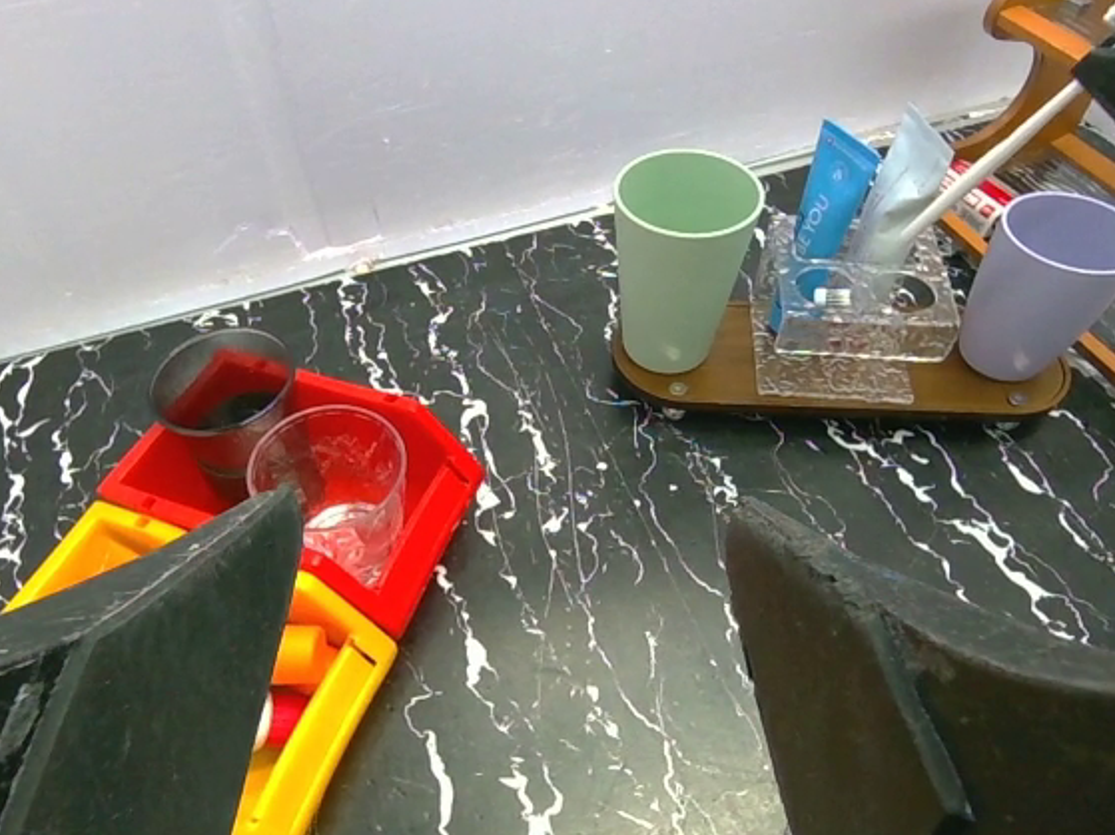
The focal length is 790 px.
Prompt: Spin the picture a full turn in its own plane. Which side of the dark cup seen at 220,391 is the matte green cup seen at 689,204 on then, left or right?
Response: Right

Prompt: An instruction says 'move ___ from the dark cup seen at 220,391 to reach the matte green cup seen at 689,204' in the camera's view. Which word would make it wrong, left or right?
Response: Left

